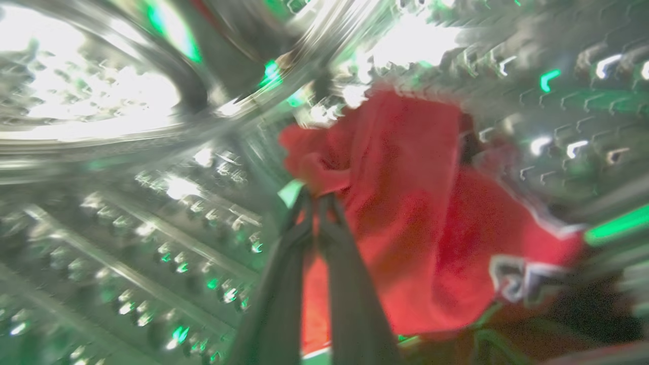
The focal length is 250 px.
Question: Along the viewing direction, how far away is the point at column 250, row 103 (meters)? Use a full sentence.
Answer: From the look of it, the point at column 250, row 103 is 0.296 m from the camera.

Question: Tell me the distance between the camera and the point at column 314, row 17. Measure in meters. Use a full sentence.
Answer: The image puts the point at column 314, row 17 at a depth of 0.250 m.

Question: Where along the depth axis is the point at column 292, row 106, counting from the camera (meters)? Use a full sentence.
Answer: From the viewpoint of this photo, the point at column 292, row 106 is 0.289 m away.

